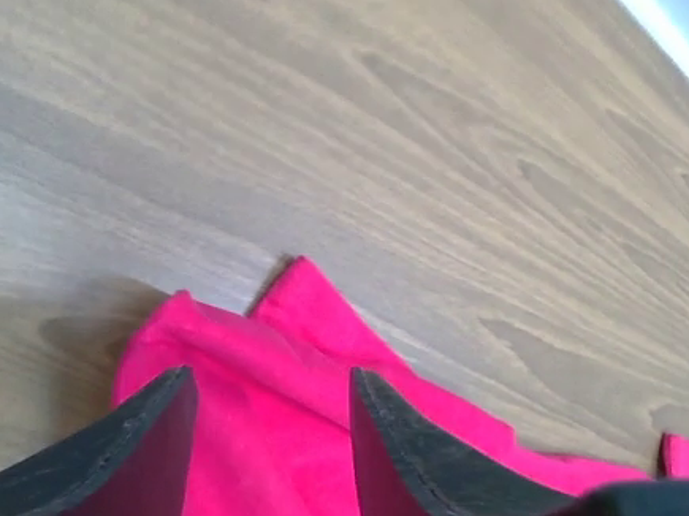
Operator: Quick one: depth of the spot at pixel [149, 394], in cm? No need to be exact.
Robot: 12 centimeters
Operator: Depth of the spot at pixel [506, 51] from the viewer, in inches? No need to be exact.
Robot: 14 inches
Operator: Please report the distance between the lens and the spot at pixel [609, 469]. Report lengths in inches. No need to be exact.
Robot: 16 inches
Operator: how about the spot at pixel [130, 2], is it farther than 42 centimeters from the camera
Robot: no
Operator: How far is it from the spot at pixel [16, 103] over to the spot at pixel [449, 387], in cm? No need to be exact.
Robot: 24 centimeters
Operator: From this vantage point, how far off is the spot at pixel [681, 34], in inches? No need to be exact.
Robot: 18 inches
